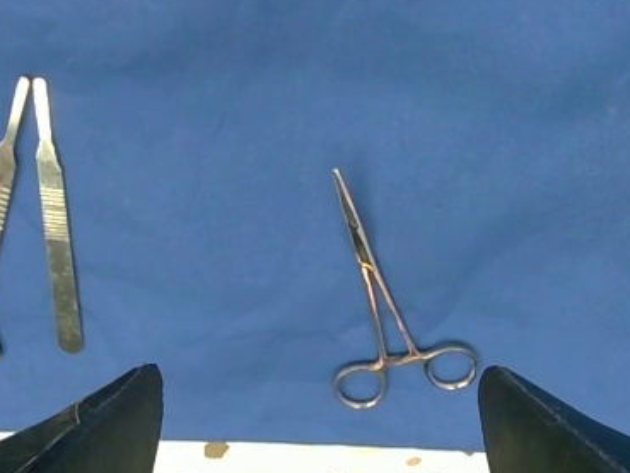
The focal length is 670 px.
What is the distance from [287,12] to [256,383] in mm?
162

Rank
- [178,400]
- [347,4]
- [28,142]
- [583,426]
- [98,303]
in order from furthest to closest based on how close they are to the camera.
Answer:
1. [178,400]
2. [98,303]
3. [28,142]
4. [347,4]
5. [583,426]

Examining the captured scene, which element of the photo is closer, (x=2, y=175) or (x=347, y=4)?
(x=347, y=4)

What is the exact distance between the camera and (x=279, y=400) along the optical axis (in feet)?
1.02

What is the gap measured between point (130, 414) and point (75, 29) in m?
0.16

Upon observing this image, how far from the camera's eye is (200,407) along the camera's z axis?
315mm

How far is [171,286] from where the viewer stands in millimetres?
283

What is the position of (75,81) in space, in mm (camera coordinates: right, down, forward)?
(-84, -54, 243)

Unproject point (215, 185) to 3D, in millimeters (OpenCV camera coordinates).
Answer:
(-38, -19, 260)

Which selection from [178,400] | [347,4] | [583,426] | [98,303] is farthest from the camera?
[178,400]

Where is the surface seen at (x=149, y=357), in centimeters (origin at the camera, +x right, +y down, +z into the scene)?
(-7.5, 5.5, 30.2)

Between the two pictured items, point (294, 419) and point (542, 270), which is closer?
point (542, 270)

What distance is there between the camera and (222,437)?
0.33 meters

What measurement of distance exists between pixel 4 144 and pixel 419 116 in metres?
0.15

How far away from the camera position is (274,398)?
311mm

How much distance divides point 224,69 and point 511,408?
0.16m

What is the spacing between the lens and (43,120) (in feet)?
0.82

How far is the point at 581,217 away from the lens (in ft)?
0.85

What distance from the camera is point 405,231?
264 mm

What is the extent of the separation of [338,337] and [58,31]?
0.16 metres

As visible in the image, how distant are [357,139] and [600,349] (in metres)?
0.14

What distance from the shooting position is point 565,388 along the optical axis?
30.0 centimetres

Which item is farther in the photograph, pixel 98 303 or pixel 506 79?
pixel 98 303
